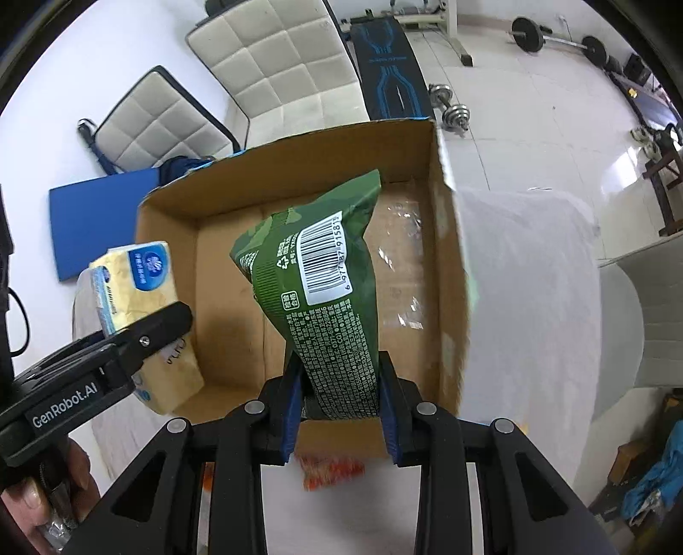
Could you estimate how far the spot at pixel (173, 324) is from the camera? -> 0.15 m.
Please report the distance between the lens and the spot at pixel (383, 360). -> 0.10 m.
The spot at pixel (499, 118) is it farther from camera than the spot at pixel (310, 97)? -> Yes.
